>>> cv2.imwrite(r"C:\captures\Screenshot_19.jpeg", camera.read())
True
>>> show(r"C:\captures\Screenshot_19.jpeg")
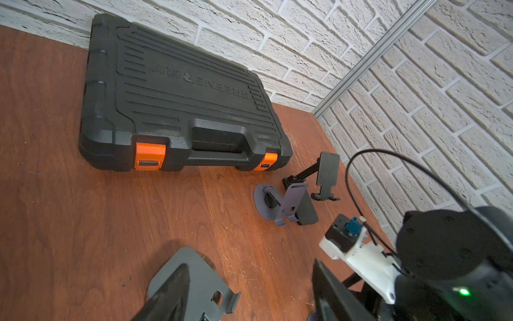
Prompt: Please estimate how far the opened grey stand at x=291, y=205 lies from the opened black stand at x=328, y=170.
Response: 4.3 inches

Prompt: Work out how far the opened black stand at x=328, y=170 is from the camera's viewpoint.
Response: 15.2 inches

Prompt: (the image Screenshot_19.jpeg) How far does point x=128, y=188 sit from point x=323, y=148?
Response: 24.2 inches

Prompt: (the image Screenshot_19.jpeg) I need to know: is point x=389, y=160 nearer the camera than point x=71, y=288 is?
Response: no

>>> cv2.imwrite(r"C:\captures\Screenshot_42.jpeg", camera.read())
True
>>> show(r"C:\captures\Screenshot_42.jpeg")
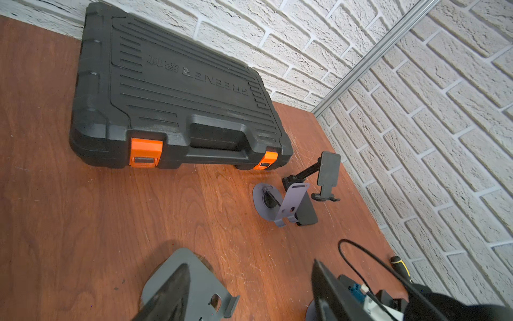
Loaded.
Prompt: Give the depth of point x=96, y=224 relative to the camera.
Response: 8.6 inches

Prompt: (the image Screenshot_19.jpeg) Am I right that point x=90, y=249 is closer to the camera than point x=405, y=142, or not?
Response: yes

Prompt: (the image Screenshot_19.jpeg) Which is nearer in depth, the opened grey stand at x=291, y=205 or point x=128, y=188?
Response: point x=128, y=188

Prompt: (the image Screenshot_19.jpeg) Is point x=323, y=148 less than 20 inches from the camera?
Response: no

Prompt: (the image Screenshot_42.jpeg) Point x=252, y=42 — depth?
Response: 19.2 inches

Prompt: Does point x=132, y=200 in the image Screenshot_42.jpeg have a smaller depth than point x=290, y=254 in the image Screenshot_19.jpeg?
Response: yes

